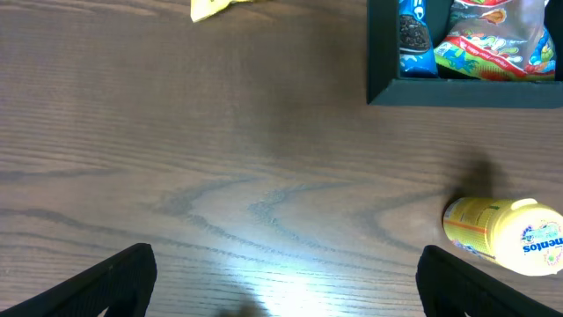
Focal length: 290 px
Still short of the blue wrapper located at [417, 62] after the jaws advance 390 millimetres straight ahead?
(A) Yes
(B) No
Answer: B
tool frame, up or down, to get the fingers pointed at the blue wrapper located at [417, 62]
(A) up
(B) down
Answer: A
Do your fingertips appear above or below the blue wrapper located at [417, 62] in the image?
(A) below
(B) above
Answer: A
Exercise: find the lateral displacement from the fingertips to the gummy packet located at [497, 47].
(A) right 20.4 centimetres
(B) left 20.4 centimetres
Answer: A
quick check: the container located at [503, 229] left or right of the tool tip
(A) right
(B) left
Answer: A
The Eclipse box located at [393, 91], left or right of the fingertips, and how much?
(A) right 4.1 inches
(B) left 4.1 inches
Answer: A
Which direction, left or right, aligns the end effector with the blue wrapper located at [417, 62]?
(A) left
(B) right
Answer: B
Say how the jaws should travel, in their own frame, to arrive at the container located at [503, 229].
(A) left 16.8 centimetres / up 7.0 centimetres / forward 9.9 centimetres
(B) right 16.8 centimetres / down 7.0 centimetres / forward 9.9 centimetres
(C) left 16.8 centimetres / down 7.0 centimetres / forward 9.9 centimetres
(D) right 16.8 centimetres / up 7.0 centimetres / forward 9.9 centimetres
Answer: B
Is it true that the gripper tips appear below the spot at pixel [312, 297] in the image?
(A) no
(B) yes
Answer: A
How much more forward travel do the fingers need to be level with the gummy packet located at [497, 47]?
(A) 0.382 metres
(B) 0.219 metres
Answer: B
